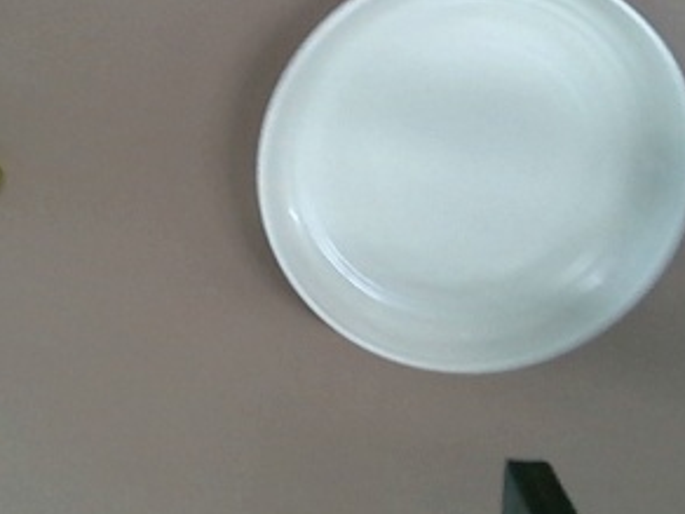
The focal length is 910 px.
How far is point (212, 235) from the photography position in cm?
44.7

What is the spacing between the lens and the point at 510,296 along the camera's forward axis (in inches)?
17.99

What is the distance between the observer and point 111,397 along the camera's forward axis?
0.483 meters

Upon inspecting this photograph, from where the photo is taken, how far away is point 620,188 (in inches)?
17.02

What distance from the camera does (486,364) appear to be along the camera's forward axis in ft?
1.489

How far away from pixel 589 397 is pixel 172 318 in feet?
0.720

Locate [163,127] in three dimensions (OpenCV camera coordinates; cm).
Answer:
(-8.5, -6.1, 42.4)

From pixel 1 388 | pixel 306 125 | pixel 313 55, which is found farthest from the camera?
pixel 1 388

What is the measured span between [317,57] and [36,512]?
30.3 centimetres

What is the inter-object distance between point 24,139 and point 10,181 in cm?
2.3

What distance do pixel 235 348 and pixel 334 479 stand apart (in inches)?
3.70

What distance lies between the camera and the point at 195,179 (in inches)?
17.13

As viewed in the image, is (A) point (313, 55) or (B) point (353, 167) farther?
(B) point (353, 167)

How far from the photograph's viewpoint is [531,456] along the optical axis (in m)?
0.500

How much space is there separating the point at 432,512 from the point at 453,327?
0.118 meters

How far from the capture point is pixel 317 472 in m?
0.503

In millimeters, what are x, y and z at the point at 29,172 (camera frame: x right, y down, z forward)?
(-152, -41, 432)

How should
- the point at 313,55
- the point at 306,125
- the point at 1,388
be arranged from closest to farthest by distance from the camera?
the point at 313,55 → the point at 306,125 → the point at 1,388

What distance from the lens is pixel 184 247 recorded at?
0.450 meters

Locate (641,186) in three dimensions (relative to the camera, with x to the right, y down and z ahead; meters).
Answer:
(0.139, -0.034, 0.428)

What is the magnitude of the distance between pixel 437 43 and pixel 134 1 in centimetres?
13.9

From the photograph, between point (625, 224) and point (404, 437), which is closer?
point (625, 224)

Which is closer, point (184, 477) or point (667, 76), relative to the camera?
point (667, 76)
